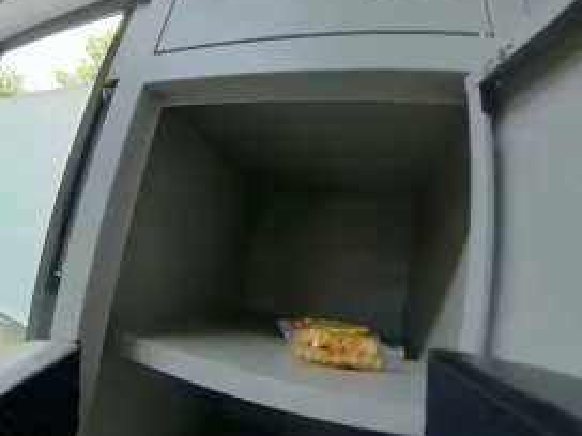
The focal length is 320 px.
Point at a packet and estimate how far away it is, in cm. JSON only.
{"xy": [337, 343], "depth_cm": 26.1}
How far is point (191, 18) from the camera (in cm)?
25.7
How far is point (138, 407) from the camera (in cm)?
26.7
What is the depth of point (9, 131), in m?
1.691
